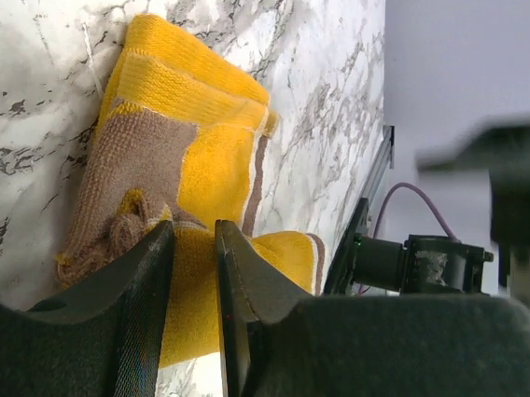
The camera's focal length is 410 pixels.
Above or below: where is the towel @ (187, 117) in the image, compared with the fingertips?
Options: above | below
above
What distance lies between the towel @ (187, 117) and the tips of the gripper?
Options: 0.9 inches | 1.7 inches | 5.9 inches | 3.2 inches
1.7 inches
